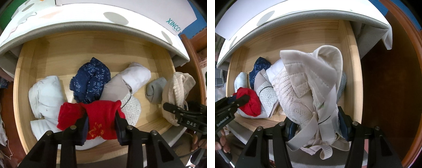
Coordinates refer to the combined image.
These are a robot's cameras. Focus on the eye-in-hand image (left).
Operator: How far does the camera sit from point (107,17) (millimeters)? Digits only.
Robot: 71
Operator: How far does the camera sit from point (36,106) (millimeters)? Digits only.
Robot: 119
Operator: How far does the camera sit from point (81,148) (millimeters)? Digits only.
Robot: 109
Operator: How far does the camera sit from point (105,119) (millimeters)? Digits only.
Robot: 95
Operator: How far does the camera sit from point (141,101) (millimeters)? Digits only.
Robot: 219
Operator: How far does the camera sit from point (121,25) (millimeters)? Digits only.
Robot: 73
